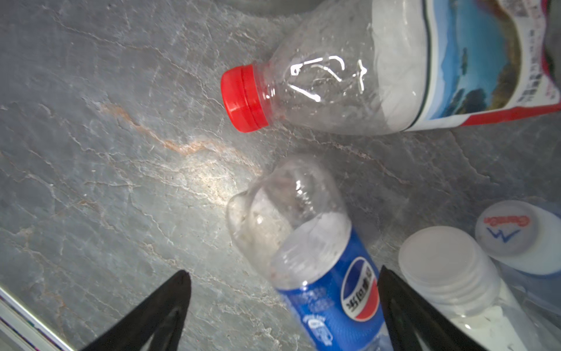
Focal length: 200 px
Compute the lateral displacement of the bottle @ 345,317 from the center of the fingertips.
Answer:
right by 3.0 cm
